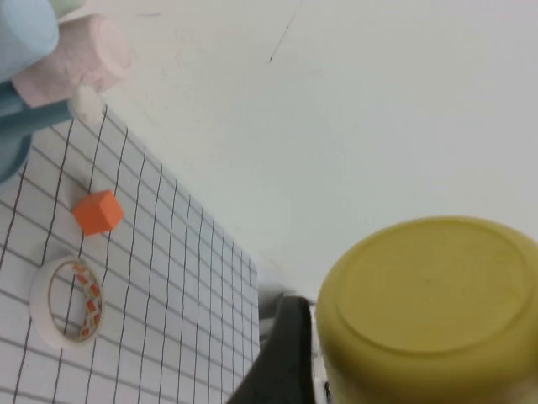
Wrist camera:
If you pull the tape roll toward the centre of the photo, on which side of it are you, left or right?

right

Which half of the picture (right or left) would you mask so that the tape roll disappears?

left

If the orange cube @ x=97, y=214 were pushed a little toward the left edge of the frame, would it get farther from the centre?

yes

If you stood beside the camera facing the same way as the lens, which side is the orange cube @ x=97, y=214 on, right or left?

left

